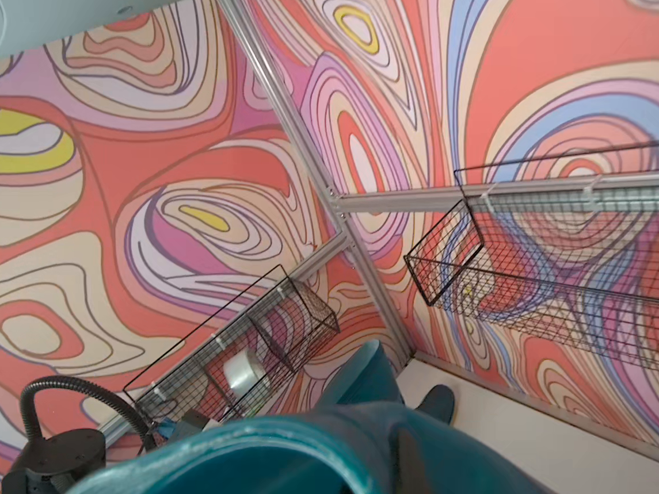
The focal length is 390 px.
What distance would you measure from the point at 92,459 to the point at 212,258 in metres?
0.485

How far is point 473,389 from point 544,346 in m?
0.233

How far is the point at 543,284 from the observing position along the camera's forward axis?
611 millimetres

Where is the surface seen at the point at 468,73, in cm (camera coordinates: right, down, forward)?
(20.0, -23.3, 52.5)

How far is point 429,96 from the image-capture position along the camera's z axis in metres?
0.600

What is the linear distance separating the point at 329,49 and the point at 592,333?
25.86 inches

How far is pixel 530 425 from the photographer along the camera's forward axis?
0.721 m

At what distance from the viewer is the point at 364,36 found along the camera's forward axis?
64.1 cm

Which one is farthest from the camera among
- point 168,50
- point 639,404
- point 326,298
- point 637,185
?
point 326,298

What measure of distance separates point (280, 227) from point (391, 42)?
463 mm

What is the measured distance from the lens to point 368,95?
707mm

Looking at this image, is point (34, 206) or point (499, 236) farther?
point (34, 206)

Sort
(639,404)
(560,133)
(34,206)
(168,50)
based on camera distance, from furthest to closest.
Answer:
1. (168,50)
2. (34,206)
3. (639,404)
4. (560,133)

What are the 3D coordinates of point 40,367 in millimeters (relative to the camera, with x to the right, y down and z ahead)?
(-469, 184, 729)

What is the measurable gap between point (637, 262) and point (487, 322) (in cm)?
35.5

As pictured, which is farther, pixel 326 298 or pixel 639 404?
pixel 326 298

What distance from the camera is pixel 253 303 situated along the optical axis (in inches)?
34.76

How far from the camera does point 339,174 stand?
91.9 cm

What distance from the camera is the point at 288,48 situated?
813 millimetres

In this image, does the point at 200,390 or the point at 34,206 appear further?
the point at 200,390

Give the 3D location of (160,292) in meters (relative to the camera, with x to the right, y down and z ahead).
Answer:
(-0.316, 0.079, 0.809)

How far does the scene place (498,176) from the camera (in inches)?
22.37

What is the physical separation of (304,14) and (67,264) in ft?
1.925
